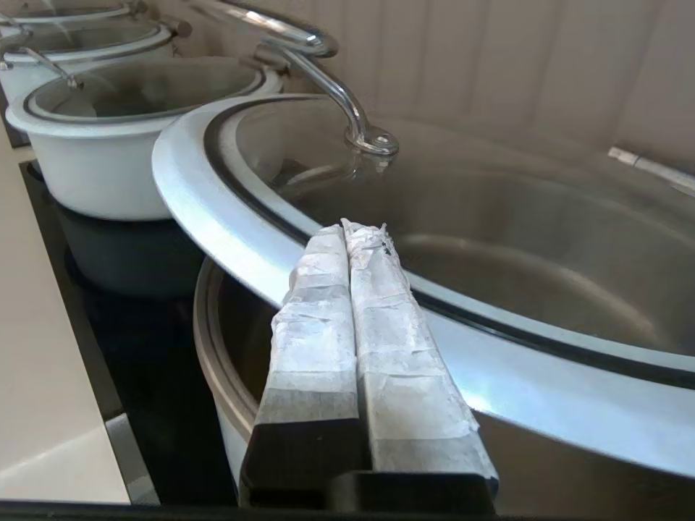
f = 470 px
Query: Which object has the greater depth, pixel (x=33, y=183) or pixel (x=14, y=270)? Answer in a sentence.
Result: Of pixel (x=33, y=183) and pixel (x=14, y=270), the one farther from the camera is pixel (x=33, y=183).
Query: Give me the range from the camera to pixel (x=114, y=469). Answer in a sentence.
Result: The depth of pixel (x=114, y=469) is 0.280 metres.
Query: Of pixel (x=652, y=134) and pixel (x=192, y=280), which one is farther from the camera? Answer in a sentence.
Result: Seen from the camera, of pixel (x=192, y=280) and pixel (x=652, y=134) the further one is pixel (x=192, y=280).
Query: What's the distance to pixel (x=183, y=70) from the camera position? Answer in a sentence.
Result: Pixel (x=183, y=70) is at a depth of 0.708 metres.
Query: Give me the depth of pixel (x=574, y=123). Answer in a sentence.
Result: Pixel (x=574, y=123) lies at roughly 0.424 metres from the camera.
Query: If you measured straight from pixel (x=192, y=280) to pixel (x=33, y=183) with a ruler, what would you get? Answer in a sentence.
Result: Measured point to point, pixel (x=192, y=280) and pixel (x=33, y=183) are 0.358 metres apart.
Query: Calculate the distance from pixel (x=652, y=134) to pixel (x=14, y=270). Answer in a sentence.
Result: The real-world distance between pixel (x=652, y=134) and pixel (x=14, y=270) is approximately 0.599 metres.
